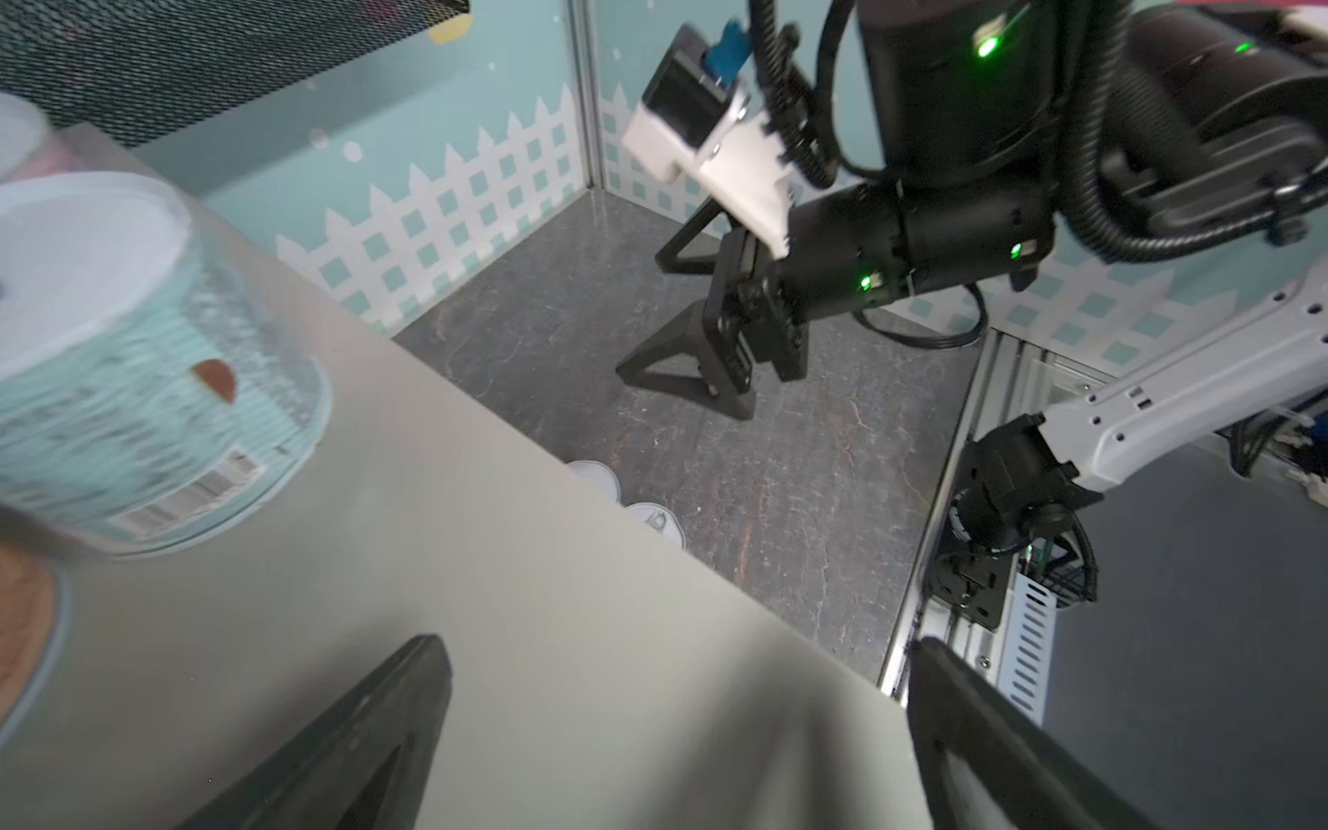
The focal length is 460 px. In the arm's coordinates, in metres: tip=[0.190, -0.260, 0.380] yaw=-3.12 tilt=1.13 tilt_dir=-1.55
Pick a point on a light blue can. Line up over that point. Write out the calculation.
Light blue can: at (168, 404)
Going straight down, the gripper lands at: (668, 688)
Gap right in the image: about -0.116 m
Gap up in the image: about 0.049 m
Image right, in the arm's axes = (cos(yaw), sin(yaw)) = (cos(-3.12), sin(-3.12)) = (-1.000, -0.022)
Image up, in the arm's axes = (-sin(yaw), cos(yaw)) = (0.022, -1.000)
Move = gap right * image right + gap up * image up = -0.116 * (-1.000, -0.022) + 0.049 * (0.022, -1.000) = (0.117, -0.046) m
Goal = tip + move = (0.190, -0.260) + (0.117, -0.046) = (0.307, -0.306) m
Length of the move = sqrt(0.117^2 + (-0.046)^2) = 0.126 m
Lined up to begin with (within 0.02 m)? 0.126 >= 0.02, so no
